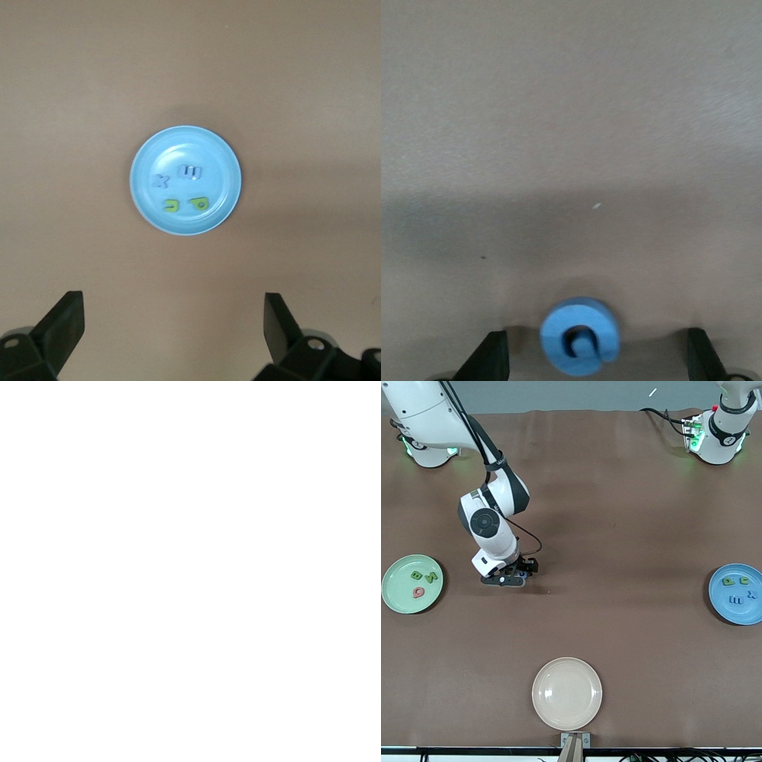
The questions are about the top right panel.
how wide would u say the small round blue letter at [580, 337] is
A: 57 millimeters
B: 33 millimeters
B
